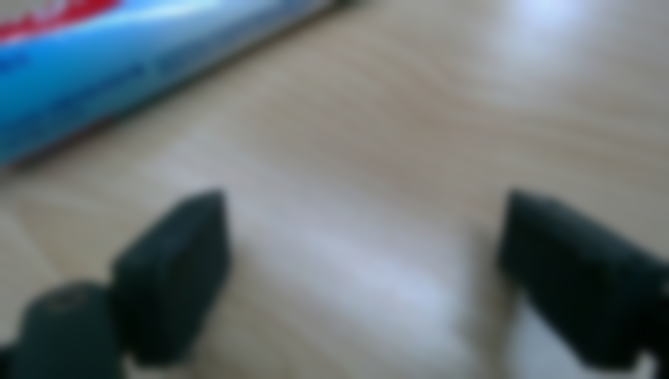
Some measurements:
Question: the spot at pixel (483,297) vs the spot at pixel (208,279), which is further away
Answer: The spot at pixel (483,297).

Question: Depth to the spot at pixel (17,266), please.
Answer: 10.4 centimeters.

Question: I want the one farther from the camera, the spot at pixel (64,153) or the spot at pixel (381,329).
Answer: The spot at pixel (64,153).

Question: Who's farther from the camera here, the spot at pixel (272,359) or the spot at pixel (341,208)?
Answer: The spot at pixel (341,208).

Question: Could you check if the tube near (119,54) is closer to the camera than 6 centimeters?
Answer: Nope.

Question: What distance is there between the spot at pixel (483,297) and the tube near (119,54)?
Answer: 13.6 centimeters.

